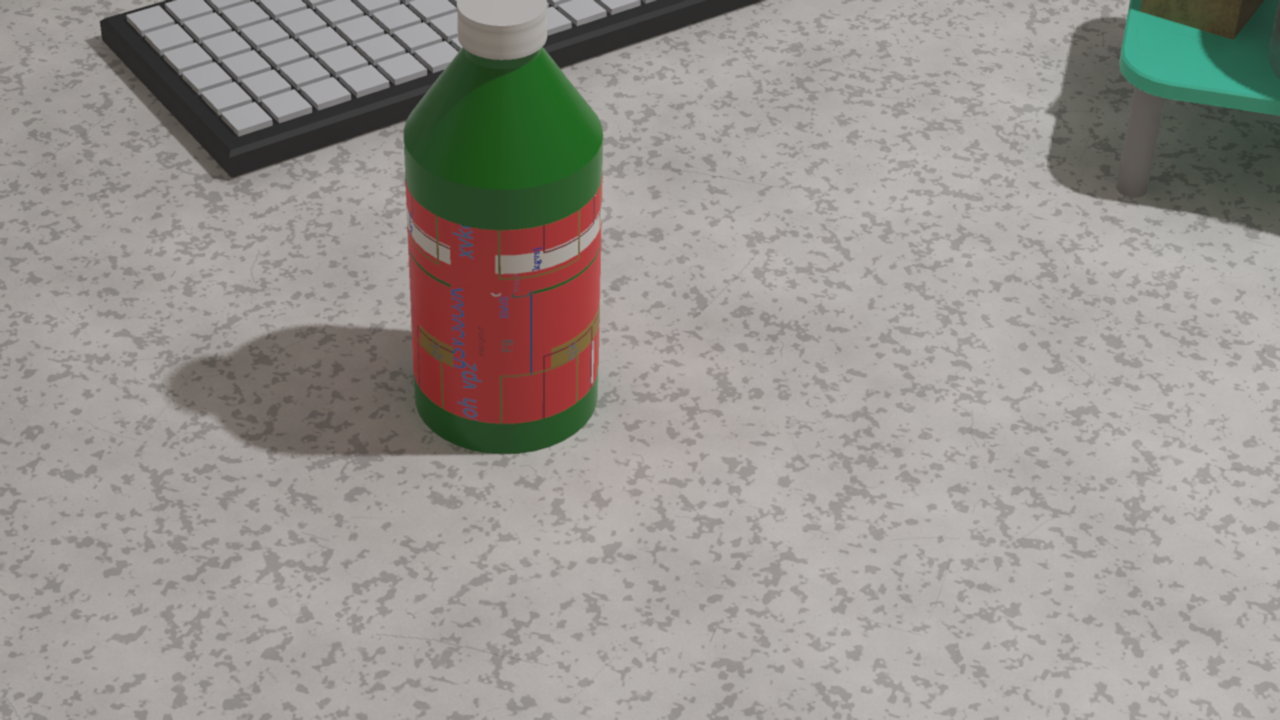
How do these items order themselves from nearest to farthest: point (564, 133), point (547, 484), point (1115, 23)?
point (564, 133) → point (547, 484) → point (1115, 23)

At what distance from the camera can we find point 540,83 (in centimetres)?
79.5

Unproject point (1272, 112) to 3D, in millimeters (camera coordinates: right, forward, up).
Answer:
(256, 957, 100)

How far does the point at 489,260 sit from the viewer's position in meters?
0.812

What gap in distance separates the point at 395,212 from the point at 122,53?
0.170m

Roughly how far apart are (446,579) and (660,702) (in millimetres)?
92

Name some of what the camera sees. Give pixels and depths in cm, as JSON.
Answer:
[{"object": "bottle", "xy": [504, 239], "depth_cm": 80.6}]

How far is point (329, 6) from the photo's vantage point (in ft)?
3.540

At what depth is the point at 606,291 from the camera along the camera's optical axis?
0.946m

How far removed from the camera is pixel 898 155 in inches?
40.45

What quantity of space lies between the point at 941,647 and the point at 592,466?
14.8 centimetres

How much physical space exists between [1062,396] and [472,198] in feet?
0.826

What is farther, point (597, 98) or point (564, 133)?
point (597, 98)

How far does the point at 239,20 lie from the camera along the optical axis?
1.067 m

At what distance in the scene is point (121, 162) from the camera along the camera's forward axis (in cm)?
100.7

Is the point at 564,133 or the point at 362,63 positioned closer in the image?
the point at 564,133

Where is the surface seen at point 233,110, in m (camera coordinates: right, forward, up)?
(-0.174, 1.010, 0.107)

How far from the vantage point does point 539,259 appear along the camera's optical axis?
815 millimetres
